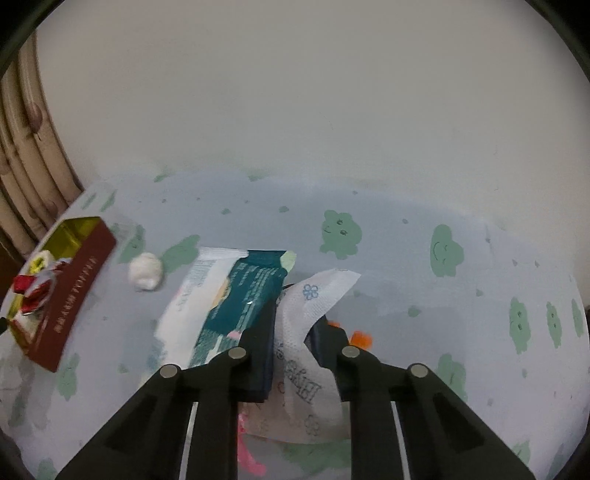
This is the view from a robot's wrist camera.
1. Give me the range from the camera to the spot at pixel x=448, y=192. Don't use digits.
twenty-three centimetres
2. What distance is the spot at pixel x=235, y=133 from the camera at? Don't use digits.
twenty-eight centimetres
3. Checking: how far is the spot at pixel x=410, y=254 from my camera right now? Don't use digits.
twenty-two centimetres
